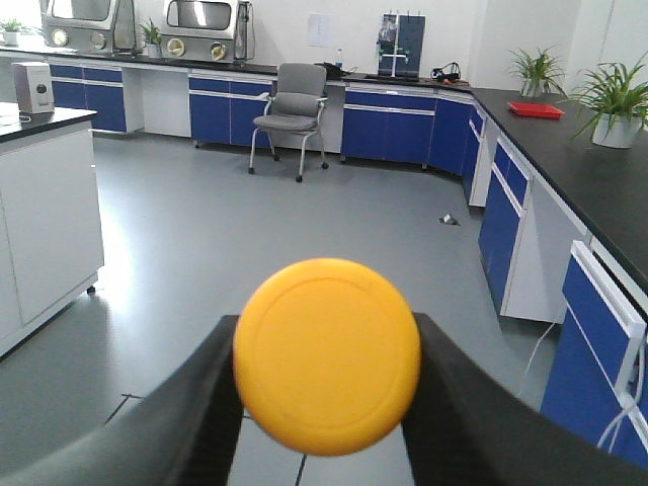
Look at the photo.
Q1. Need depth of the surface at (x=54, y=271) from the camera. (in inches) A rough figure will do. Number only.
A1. 78

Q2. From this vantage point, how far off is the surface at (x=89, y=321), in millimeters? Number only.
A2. 2032

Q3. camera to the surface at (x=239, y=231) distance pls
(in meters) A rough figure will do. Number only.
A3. 2.97

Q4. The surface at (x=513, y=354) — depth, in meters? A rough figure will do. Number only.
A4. 1.89

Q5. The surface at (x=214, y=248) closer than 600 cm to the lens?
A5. yep

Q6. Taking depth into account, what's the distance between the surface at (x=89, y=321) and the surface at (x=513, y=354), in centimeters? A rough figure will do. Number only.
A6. 166

